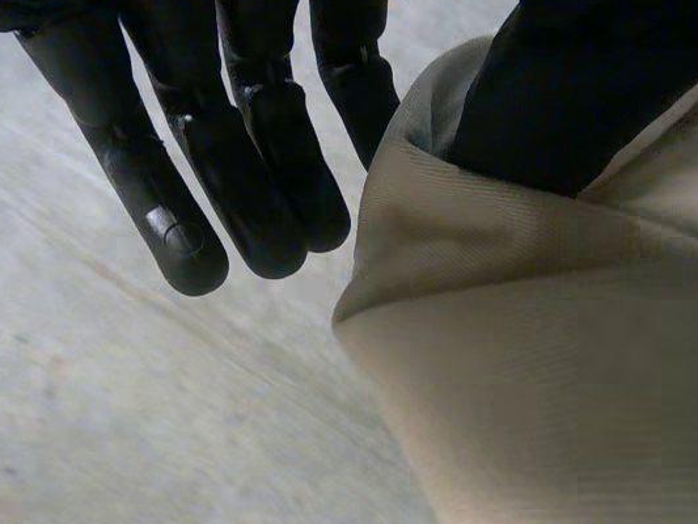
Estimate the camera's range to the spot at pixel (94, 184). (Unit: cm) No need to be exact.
approximately 81 centimeters
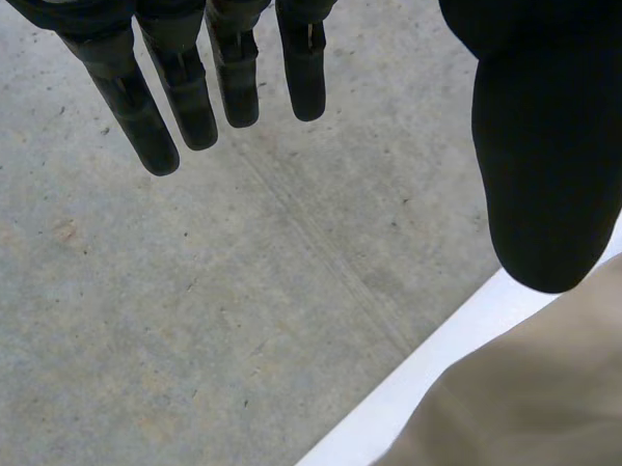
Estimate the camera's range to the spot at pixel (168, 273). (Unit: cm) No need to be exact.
approximately 52 centimeters
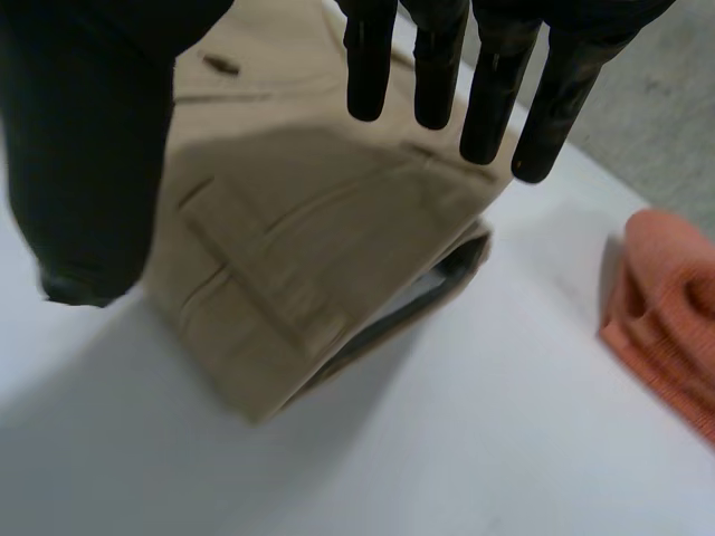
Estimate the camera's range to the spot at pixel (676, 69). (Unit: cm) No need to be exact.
approximately 52 centimeters
